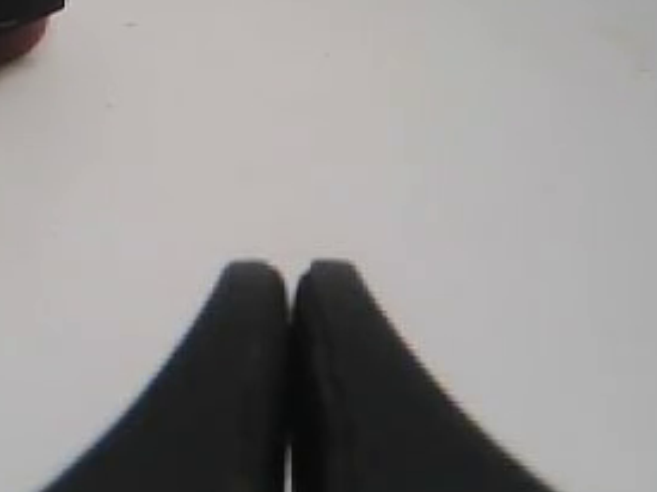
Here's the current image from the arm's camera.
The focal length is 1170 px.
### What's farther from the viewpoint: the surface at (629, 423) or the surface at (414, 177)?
the surface at (414, 177)

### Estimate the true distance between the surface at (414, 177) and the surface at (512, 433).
approximately 11.5 cm

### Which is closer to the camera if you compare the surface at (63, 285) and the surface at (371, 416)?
the surface at (371, 416)

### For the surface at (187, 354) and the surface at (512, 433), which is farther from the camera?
the surface at (512, 433)

